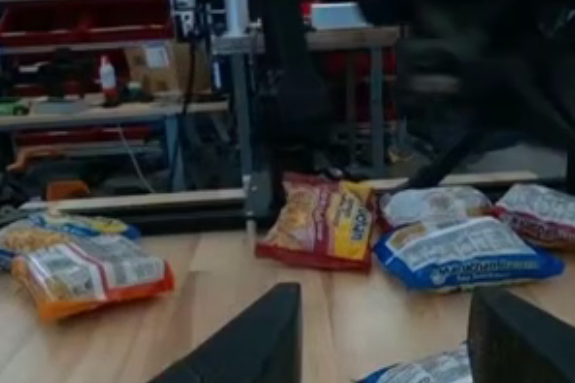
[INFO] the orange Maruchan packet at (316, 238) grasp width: 9.9 centimeters
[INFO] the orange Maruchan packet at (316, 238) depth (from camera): 64.0 centimeters
